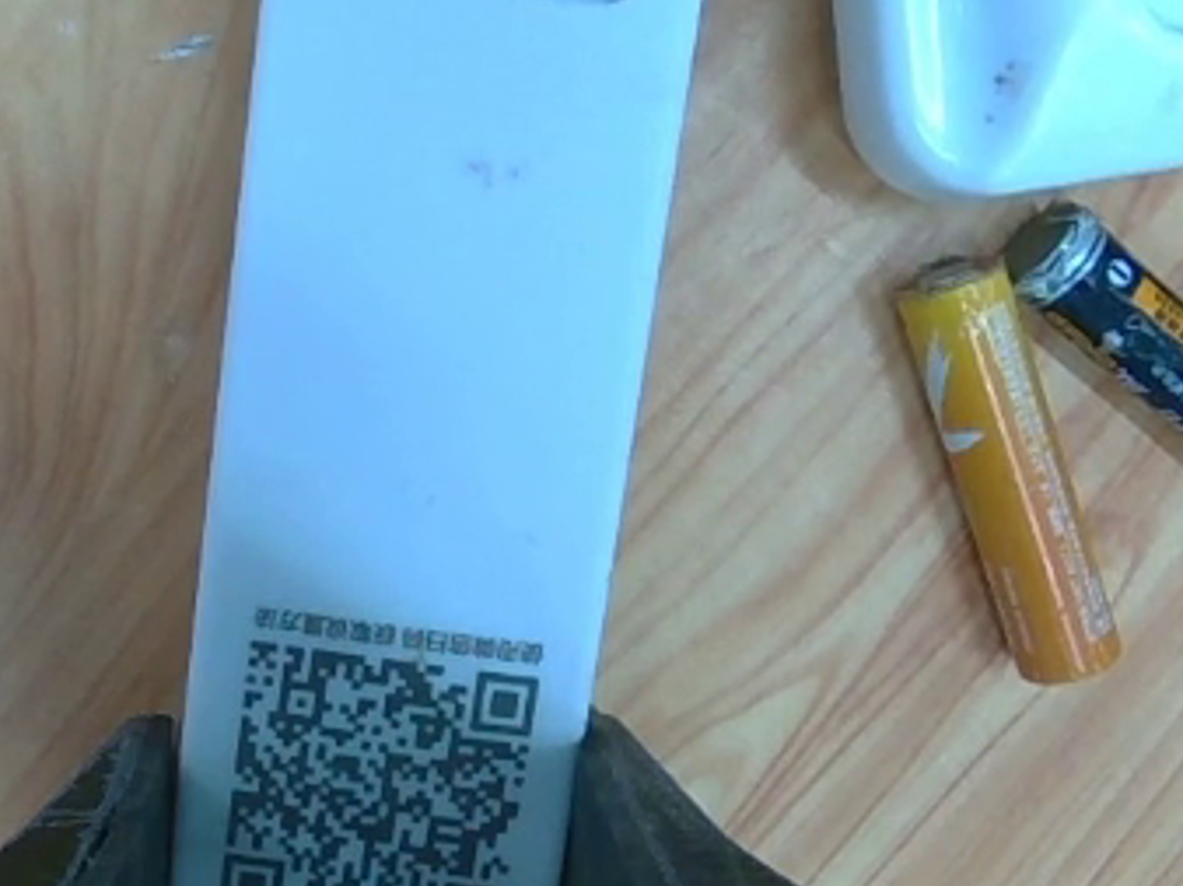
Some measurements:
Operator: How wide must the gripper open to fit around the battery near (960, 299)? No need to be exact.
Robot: 1 cm
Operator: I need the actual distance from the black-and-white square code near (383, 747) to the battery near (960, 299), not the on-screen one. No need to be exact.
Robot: 7 cm
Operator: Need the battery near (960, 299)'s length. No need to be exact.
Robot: 4 cm
